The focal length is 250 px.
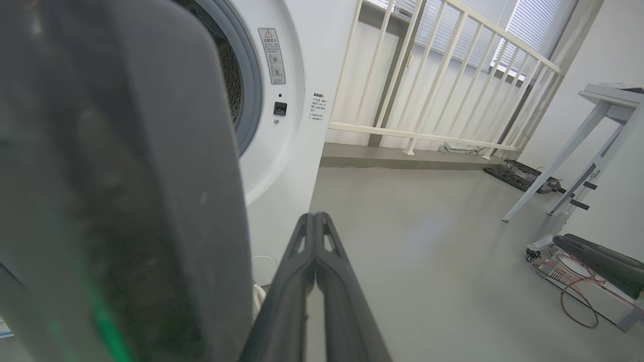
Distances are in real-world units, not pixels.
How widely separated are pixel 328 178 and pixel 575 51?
247.1 centimetres

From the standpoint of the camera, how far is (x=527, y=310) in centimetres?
75.0

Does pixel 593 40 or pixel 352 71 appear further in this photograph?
pixel 593 40

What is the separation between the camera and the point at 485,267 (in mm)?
906

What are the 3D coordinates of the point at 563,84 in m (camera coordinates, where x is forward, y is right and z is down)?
(2.070, 2.120, -0.807)

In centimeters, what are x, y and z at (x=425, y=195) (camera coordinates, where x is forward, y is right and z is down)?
(136.9, 57.6, 11.0)

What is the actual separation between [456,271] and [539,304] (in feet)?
0.905

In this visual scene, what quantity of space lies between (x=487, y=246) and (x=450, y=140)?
1.051 m

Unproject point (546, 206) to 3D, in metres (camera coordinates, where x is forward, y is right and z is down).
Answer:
(1.671, 1.561, 0.210)

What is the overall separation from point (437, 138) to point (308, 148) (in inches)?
63.70

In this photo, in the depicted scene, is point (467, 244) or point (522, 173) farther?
point (522, 173)

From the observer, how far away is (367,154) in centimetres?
164.3

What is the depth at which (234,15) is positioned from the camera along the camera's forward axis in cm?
33.2

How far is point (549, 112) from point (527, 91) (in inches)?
15.23

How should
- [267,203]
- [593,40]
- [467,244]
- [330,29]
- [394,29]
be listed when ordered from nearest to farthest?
[330,29] → [267,203] → [467,244] → [394,29] → [593,40]

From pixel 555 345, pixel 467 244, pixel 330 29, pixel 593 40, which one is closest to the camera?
pixel 330 29

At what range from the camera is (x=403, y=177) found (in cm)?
154.9

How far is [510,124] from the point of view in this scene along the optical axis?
2132mm

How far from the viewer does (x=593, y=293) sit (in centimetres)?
90.9

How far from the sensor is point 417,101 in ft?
5.316

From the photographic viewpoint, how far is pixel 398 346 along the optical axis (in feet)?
1.850

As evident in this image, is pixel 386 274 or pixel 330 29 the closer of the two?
pixel 330 29

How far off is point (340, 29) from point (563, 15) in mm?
2659
